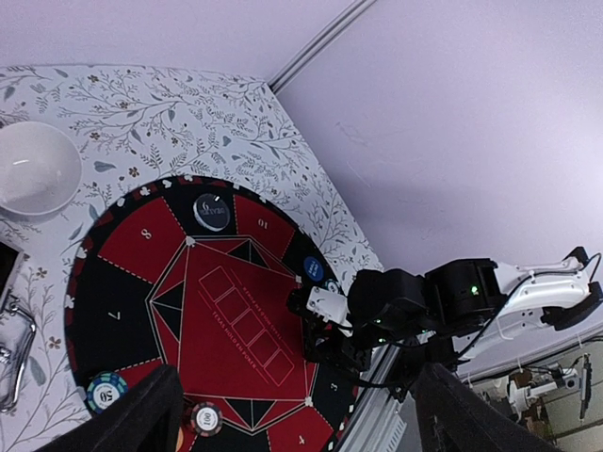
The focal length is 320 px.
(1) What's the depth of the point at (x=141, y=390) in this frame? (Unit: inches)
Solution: 2.9
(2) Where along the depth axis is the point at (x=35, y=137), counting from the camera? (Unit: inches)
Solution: 10.4
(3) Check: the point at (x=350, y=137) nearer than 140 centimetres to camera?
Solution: yep
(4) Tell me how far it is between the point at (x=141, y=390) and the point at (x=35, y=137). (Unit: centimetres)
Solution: 34.4
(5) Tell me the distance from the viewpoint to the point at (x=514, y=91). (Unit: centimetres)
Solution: 56.8
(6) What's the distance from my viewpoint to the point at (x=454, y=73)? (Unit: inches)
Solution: 24.8
